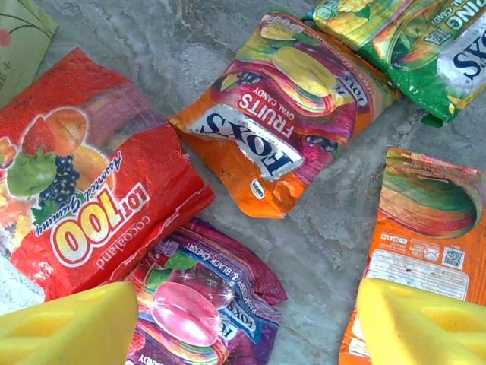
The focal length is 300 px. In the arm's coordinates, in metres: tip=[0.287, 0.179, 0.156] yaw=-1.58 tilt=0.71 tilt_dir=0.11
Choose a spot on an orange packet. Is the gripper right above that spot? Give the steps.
Orange packet: at (427, 242)
Going straight down, the gripper lands at: (264, 276)
Offset right in the image ≈ 0.111 m
Offset up in the image ≈ 0.020 m
Image right, in the arm's axes = (cos(yaw), sin(yaw)) = (cos(-1.58), sin(-1.58)) = (-0.009, -1.000)
Image up, in the arm's axes = (-sin(yaw), cos(yaw)) = (1.000, -0.009)
Move = offset right * image right + offset up * image up = 0.111 * (-0.009, -1.000) + 0.020 * (1.000, -0.009) = (0.019, -0.111) m
Goal = tip + move = (0.287, 0.179) + (0.019, -0.111) = (0.306, 0.068) m
Distance to move = sqrt(0.019^2 + (-0.111)^2) = 0.113 m
Lined up (within 0.02 m)? 0.113 >= 0.02, so no
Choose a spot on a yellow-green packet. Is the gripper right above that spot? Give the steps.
Yellow-green packet: at (27, 30)
Going straight down, the gripper lands at: (264, 276)
Offset right in the image ≈ -0.200 m
Offset up in the image ≈ 0.213 m
Image right, in the arm's axes = (cos(yaw), sin(yaw)) = (cos(-1.58), sin(-1.58)) = (-0.009, -1.000)
Image up, in the arm's axes = (-sin(yaw), cos(yaw)) = (1.000, -0.009)
Move = offset right * image right + offset up * image up = -0.200 * (-0.009, -1.000) + 0.213 * (1.000, -0.009) = (0.215, 0.198) m
Goal = tip + move = (0.287, 0.179) + (0.215, 0.198) = (0.502, 0.377) m
Distance to move = sqrt(0.215^2 + 0.198^2) = 0.292 m
Lined up (within 0.02 m)? 0.292 >= 0.02, so no
